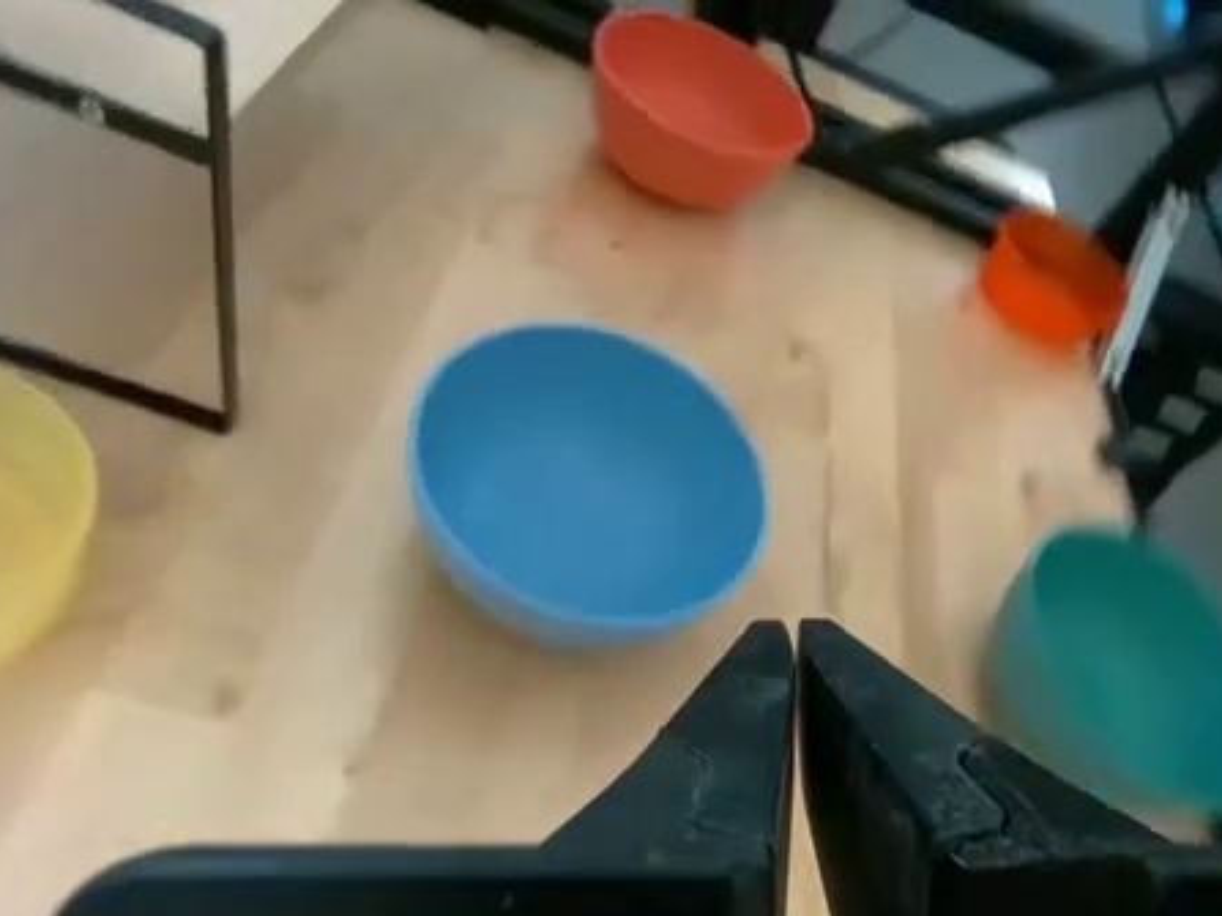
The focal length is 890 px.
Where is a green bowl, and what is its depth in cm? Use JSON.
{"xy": [1135, 679], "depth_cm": 48.3}
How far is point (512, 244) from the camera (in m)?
0.512
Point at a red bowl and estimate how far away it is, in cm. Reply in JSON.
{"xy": [723, 86], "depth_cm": 63.0}
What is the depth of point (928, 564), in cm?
50.0
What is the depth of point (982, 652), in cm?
47.9
